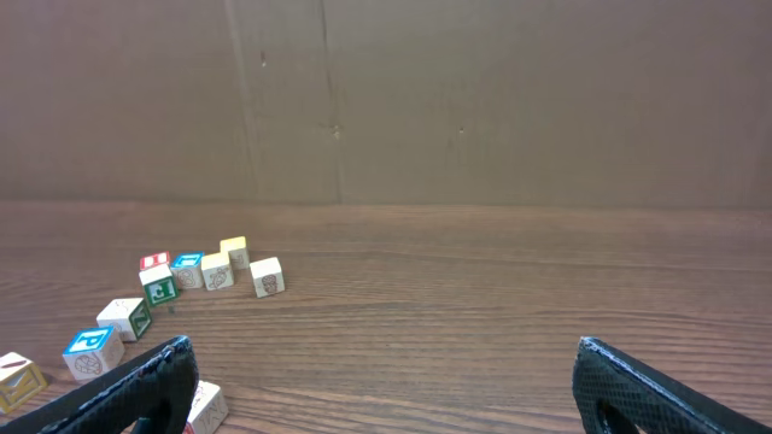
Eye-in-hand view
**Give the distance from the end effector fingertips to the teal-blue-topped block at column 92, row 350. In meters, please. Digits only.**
0.347

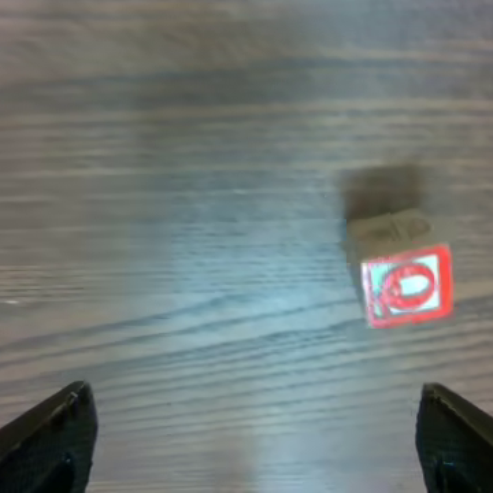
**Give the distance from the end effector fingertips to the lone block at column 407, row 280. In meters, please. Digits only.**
0.080

